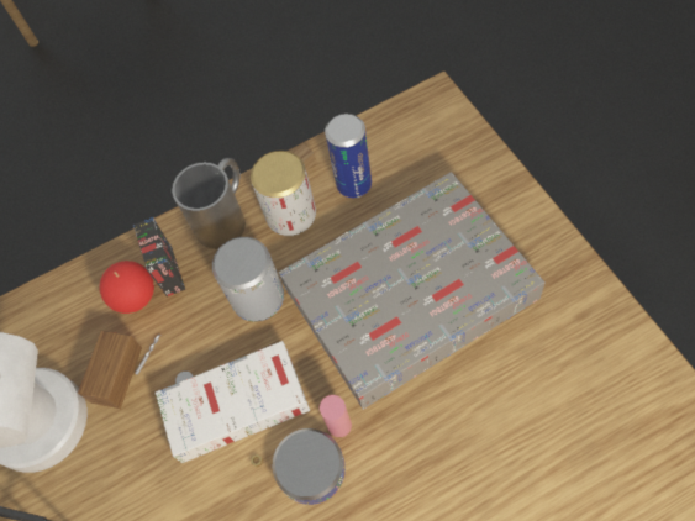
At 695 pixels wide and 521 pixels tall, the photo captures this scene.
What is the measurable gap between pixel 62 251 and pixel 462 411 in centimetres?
130.9

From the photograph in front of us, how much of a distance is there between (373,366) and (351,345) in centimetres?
3.9

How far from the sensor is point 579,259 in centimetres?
101.8

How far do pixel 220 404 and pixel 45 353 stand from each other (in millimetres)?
280

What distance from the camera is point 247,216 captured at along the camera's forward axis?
1102 mm

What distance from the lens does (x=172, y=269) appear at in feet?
3.283

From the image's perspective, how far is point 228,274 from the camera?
93.5 centimetres

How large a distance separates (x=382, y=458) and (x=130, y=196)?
4.157ft

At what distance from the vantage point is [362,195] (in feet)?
3.587

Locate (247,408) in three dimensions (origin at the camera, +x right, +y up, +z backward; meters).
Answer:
(-0.123, -0.181, -0.928)

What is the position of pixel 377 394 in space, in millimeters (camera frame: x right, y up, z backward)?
(37, -166, -935)

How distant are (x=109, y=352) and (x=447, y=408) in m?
0.438

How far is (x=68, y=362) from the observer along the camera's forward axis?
1.023 metres

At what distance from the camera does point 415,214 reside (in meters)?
1.017

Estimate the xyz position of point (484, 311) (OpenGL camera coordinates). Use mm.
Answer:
(170, -64, -942)

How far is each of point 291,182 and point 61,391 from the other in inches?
15.81

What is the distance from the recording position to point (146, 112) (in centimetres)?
208.3

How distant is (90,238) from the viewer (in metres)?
1.910
